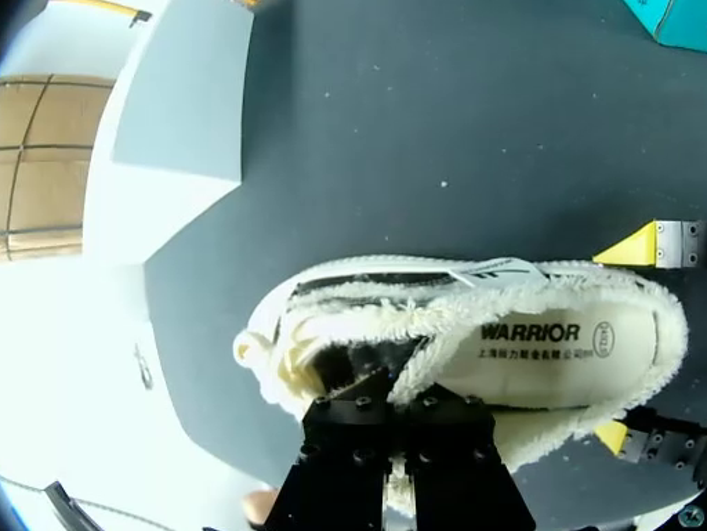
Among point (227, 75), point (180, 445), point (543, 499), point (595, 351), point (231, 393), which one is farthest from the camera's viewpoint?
point (180, 445)

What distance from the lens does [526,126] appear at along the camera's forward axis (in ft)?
0.45

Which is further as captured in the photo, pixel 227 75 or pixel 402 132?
pixel 227 75

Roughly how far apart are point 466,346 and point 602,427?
3.55 inches

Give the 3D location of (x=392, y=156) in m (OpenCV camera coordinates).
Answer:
(0.025, -0.072, 0.184)

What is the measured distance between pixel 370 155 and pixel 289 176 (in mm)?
79

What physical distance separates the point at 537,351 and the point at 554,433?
0.141 feet

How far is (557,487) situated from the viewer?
0.404ft

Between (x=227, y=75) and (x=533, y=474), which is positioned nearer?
(x=533, y=474)

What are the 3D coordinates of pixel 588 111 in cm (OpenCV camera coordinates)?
(13.4, -9.5, 11.2)

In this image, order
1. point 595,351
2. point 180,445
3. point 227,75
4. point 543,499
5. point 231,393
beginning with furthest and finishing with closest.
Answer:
point 180,445 > point 231,393 > point 227,75 > point 543,499 > point 595,351

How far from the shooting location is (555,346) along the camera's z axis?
0.11 metres

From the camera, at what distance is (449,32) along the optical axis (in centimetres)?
15.5

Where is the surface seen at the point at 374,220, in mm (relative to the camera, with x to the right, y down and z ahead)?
(14, -30, 193)

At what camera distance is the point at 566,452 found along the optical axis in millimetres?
123

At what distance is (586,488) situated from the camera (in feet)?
0.36

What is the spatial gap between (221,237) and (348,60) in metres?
0.21

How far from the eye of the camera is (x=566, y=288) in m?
0.08

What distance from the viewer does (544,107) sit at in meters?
0.13

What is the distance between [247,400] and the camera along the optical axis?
29.0cm

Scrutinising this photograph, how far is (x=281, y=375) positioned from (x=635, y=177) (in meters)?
0.22

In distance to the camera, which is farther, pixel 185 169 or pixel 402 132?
pixel 185 169

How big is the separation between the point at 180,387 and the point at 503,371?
508 millimetres
